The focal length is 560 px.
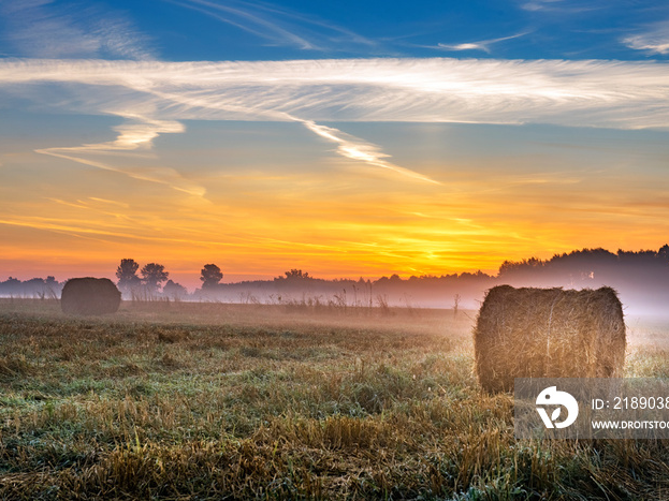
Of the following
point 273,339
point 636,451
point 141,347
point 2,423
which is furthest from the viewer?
point 273,339

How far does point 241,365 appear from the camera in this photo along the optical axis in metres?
12.3

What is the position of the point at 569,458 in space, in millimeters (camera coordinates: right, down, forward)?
(2253, 1997, 5318)

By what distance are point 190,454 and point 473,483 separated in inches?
103

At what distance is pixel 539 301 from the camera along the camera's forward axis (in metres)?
10.2

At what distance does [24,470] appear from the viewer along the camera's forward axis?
17.1 ft

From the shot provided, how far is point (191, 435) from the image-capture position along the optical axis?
650 centimetres

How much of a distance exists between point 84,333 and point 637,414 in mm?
16125

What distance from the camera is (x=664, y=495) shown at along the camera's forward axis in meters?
4.81

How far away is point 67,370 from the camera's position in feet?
36.6

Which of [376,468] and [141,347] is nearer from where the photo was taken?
[376,468]

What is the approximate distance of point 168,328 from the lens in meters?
21.2

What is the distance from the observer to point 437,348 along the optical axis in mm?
17053

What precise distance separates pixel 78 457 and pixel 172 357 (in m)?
7.24

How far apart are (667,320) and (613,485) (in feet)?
182

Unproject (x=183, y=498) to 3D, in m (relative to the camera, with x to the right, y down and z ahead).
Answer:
(-1.24, 2.03, 4.60)

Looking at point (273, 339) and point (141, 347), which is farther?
point (273, 339)

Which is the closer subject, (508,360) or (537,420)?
(537,420)

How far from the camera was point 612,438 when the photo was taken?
19.5 ft

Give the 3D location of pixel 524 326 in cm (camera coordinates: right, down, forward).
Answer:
(349, 140, 1019)

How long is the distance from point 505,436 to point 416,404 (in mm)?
2065

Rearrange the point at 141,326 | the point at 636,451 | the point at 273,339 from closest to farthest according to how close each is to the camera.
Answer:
the point at 636,451, the point at 273,339, the point at 141,326

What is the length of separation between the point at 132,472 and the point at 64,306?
101 feet
